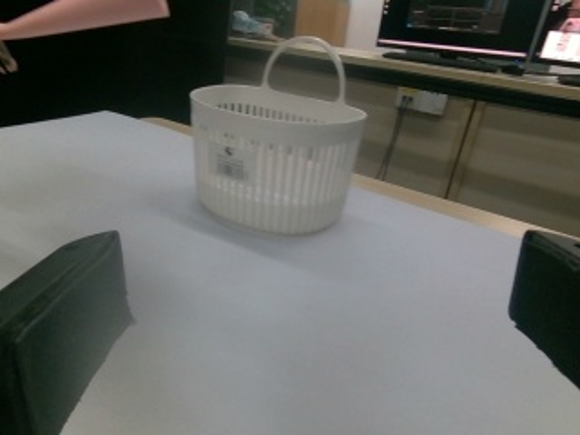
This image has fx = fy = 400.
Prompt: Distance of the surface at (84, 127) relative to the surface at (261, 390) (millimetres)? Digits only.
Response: 506

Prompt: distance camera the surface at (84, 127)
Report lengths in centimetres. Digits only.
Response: 55.9

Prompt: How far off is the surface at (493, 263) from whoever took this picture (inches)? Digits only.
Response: 13.2

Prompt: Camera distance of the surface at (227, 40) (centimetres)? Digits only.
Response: 140.0

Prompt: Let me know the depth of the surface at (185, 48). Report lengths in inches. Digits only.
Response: 50.5

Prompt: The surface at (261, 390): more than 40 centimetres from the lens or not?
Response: nope

